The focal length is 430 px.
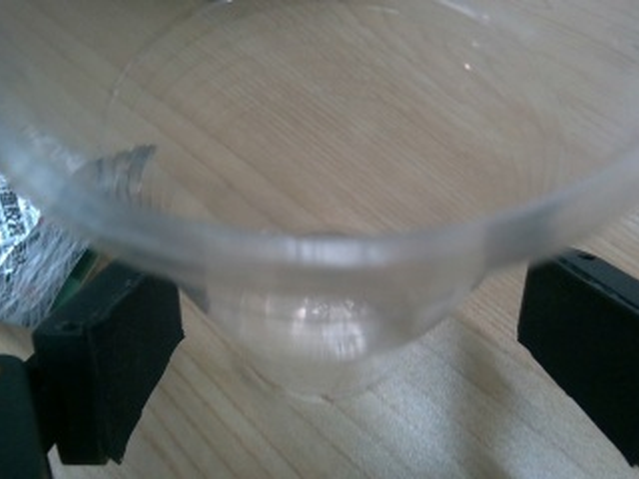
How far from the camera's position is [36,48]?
0.183 meters

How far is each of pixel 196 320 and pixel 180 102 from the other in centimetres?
9.5

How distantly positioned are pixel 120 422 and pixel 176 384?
0.149 ft

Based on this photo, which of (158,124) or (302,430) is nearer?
(302,430)

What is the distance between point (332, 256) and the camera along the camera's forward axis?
0.106 meters

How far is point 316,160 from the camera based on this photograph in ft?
0.489

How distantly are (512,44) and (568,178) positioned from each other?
7.0cm

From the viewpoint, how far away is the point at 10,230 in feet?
0.417

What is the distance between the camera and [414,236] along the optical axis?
13.3 cm

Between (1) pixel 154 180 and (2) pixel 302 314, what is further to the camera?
(1) pixel 154 180

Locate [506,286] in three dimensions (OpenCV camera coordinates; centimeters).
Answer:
(5.3, 1.3, 12.5)

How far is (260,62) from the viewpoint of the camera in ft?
0.578

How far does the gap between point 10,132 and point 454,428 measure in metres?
0.173

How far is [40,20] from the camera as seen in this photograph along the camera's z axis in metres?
0.193

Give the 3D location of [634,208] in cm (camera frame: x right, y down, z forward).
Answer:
(10.0, -1.0, 13.8)

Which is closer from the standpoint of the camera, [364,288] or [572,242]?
[364,288]

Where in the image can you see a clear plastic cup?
(328, 200)

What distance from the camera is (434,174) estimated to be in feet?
0.478
